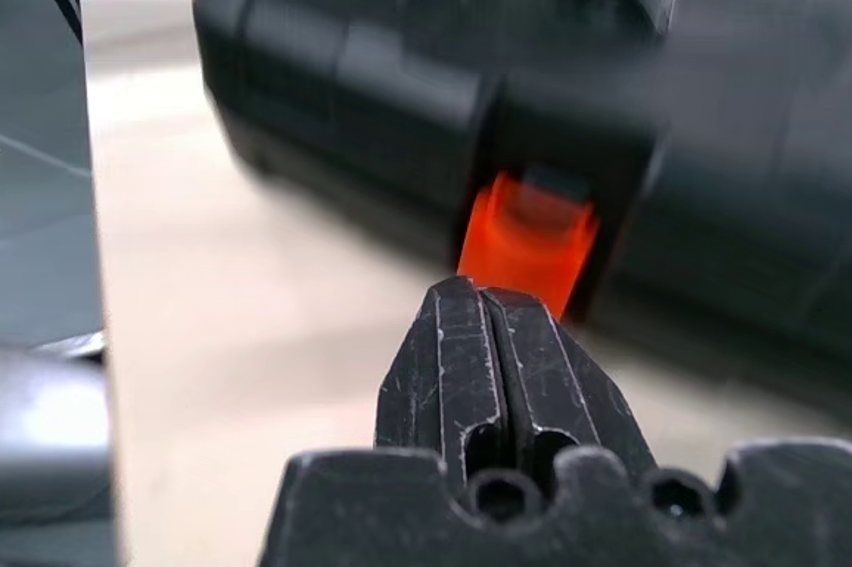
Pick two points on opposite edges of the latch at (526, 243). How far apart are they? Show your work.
Real size ≈ 2.8 cm
Opposite edges: (468, 223), (583, 264)
Apparent size = √((583 - 468)² + (264 - 223)²) = 122 px
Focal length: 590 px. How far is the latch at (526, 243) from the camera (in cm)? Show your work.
Depth = focal length × real size / apparent size = 590 × 2.8 / 122 = 13.5 cm
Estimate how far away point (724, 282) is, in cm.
12.2
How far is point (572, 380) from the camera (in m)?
0.068
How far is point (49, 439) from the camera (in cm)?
29.6
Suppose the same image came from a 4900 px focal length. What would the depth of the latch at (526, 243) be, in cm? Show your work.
Depth = focal length × real size / apparent size = 4900 × 2.8 / 122 = 112.5 cm
